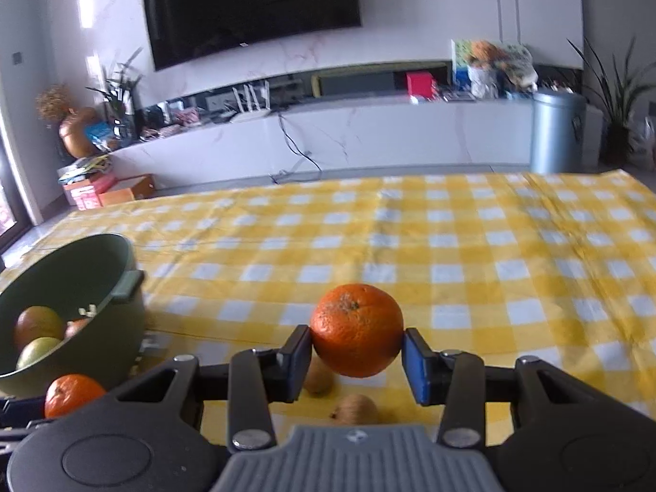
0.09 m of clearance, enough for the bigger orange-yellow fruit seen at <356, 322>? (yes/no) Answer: Yes.
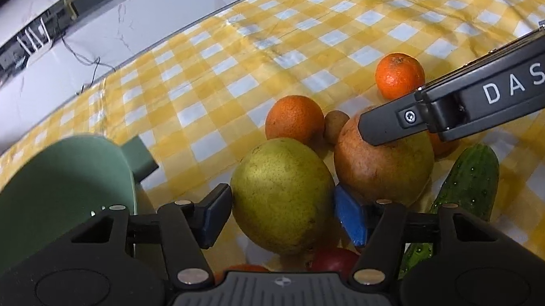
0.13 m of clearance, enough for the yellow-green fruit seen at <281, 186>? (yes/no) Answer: Yes.
